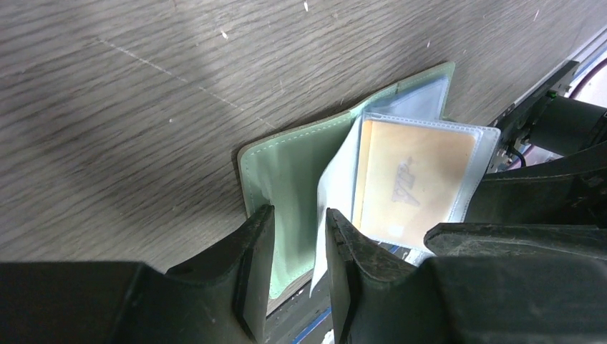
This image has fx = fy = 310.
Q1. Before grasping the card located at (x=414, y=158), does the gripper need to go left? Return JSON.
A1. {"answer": false}

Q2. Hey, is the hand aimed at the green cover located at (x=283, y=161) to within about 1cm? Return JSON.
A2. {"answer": false}

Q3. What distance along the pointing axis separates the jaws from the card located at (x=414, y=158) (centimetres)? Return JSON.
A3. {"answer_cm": 2.9}

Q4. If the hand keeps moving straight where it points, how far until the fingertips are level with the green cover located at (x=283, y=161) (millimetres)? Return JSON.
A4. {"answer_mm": 13}

